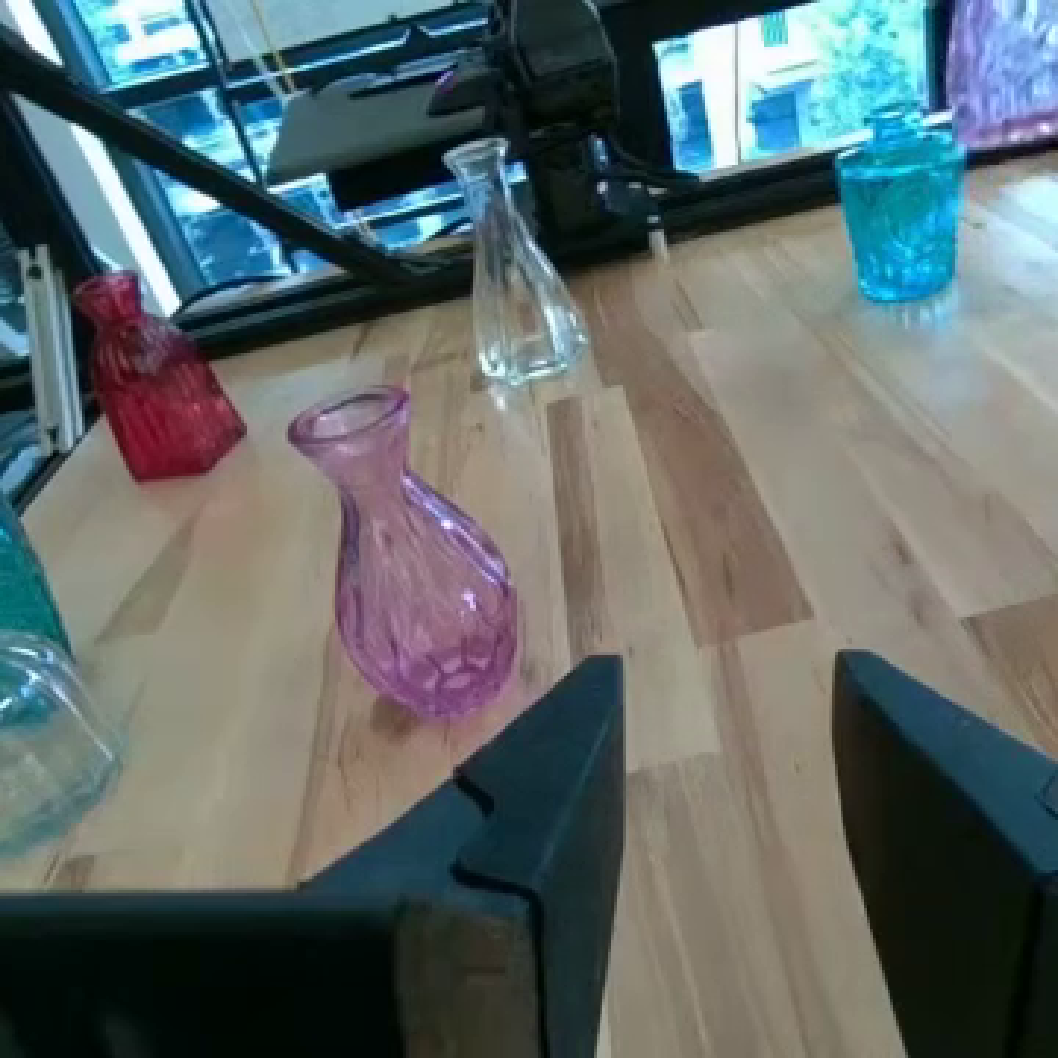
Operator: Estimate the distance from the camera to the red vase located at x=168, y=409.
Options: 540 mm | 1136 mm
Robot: 540 mm
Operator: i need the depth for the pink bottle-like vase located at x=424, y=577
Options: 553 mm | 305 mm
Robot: 305 mm
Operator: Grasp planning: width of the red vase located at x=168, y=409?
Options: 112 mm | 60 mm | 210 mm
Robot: 60 mm
